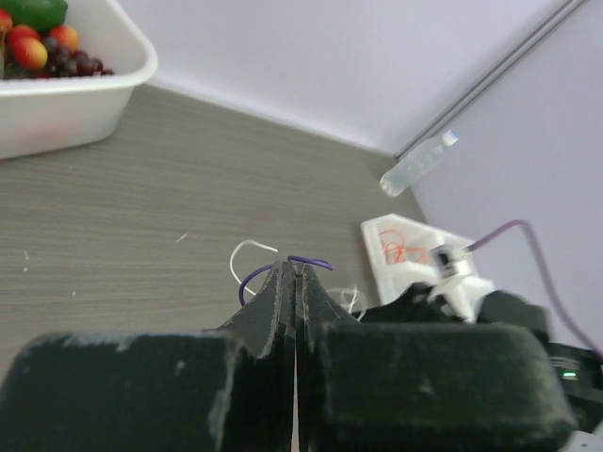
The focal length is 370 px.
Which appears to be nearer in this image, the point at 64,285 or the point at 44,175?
the point at 64,285

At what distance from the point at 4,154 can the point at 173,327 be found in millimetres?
291

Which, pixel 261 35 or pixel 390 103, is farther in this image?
pixel 390 103

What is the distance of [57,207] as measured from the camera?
0.46 metres

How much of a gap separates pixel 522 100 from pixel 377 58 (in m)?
0.37

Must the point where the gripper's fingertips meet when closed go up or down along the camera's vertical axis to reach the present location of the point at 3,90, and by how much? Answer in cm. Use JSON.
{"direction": "up", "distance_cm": 14.7}

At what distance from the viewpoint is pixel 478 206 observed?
0.93 m

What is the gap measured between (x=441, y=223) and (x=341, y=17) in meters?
0.58

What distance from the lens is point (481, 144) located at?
941 mm

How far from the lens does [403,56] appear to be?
2.705ft

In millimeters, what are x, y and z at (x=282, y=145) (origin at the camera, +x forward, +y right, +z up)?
(799, -44, 178)

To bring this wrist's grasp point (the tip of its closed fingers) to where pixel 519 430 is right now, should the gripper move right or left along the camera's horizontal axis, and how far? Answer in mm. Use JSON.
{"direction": "right", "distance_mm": 21}

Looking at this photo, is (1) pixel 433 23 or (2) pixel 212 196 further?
(1) pixel 433 23

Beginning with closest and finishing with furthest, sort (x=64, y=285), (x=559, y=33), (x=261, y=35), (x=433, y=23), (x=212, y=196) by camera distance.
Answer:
(x=64, y=285)
(x=212, y=196)
(x=261, y=35)
(x=433, y=23)
(x=559, y=33)

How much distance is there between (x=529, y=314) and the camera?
36.5 centimetres

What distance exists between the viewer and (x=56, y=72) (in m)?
0.50

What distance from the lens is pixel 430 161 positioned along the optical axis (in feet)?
2.83

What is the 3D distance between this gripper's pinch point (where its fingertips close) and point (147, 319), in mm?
364

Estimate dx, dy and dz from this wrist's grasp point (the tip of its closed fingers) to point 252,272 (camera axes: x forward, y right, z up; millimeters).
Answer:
(424, -75, -51)

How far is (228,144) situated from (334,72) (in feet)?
0.98

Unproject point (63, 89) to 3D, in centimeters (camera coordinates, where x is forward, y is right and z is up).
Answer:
(38.3, -25.0, 14.5)

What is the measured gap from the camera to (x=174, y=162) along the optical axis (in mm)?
606

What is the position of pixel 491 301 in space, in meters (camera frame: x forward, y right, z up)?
(0.382, 0.197, -0.077)

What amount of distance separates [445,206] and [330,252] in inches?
18.45

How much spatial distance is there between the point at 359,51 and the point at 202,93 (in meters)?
0.34

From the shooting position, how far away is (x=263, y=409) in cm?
5.4

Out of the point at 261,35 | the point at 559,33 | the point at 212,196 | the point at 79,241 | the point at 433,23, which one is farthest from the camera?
the point at 559,33
